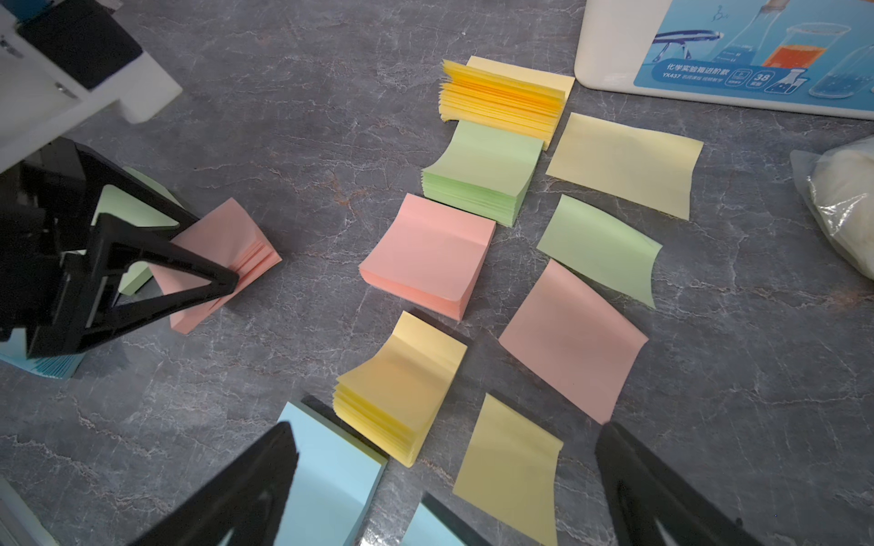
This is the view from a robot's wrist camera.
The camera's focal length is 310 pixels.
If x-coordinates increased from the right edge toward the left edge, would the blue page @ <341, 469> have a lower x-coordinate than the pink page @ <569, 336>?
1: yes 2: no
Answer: 2
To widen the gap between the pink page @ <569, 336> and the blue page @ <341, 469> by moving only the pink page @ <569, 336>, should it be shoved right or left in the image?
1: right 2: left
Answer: 1
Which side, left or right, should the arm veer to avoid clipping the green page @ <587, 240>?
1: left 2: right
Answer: 1
